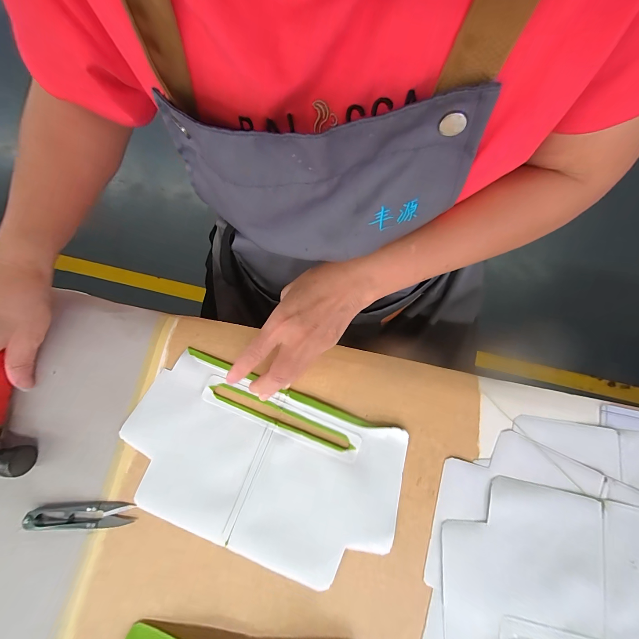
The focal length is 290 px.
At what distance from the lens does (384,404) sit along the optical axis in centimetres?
31.4

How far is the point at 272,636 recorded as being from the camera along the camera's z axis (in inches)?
10.66

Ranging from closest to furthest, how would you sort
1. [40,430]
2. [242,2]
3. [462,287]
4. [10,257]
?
[242,2], [10,257], [40,430], [462,287]

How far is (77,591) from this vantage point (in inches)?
10.89

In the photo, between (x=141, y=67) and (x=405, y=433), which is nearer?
(x=141, y=67)

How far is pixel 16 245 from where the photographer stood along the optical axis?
27.8cm

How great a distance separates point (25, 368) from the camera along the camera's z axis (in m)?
0.302

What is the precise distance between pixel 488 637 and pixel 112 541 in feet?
1.231

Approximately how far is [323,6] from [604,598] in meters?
0.514

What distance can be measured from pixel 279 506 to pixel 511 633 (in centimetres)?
24.6

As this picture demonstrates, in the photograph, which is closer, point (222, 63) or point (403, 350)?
point (222, 63)

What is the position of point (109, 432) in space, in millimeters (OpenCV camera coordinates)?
(-223, 120, 303)

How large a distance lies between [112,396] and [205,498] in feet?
0.489

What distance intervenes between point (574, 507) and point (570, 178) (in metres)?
0.319

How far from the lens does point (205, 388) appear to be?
0.312 metres

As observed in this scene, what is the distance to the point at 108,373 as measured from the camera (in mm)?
315

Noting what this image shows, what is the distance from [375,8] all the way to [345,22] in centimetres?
1.5

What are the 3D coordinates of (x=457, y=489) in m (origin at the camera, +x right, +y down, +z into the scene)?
(0.144, 0.178, 0.298)

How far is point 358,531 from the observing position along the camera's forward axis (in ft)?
0.950

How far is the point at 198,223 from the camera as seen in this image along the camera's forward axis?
0.787 meters

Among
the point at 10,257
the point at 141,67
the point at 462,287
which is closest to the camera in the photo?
the point at 141,67

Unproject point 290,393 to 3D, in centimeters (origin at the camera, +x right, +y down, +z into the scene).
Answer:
(-3.2, 8.1, 31.2)

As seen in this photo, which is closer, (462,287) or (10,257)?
(10,257)
